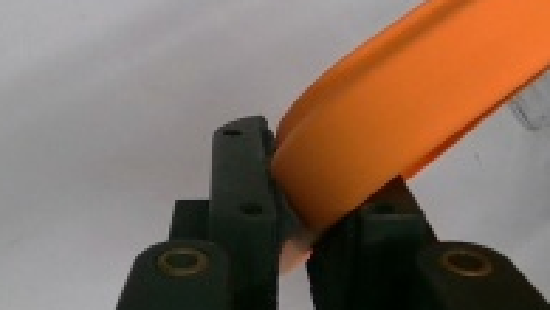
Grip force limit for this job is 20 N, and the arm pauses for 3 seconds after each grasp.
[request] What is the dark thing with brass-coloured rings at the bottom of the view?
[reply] A gripper with two jaws
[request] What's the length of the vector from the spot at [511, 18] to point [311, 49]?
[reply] about 19.5 cm
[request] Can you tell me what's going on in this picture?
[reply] A dark two-jawed gripper is at one end of a smooth orange item, seen against a plain pale grey surface.
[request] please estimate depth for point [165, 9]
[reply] about 25.4 cm
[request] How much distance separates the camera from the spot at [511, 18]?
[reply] about 8.0 cm
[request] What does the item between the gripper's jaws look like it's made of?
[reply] Smooth plastic, it seems
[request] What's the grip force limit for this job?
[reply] 20 N
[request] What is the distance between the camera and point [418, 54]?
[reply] about 8.1 cm
